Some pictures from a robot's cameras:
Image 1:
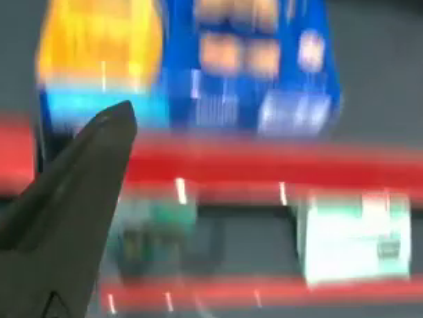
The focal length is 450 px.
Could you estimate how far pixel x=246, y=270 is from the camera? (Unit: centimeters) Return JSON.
{"result_cm": 67.1}
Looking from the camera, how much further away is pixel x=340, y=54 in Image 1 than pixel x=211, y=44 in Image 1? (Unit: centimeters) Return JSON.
{"result_cm": 8.2}
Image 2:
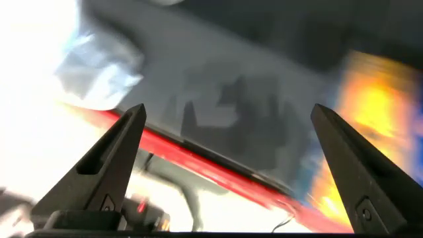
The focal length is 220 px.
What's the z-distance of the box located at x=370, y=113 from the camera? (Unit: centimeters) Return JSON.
{"result_cm": 17.5}
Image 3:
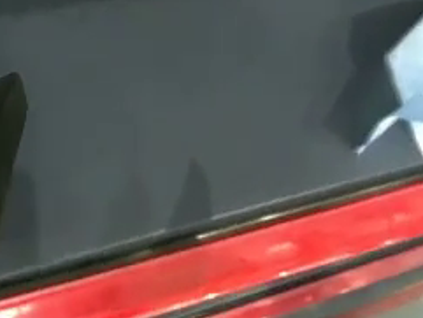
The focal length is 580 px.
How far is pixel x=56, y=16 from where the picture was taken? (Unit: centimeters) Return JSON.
{"result_cm": 31.3}
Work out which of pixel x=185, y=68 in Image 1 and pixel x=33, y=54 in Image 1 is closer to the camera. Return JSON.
{"result": "pixel x=185, y=68 in Image 1"}
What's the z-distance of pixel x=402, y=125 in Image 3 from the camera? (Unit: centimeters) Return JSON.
{"result_cm": 31.6}
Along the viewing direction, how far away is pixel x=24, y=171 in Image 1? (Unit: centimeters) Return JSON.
{"result_cm": 25.8}
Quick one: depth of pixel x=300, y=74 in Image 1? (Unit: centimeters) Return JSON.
{"result_cm": 23.5}
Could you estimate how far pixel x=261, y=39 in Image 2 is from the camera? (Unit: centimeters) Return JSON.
{"result_cm": 24.5}
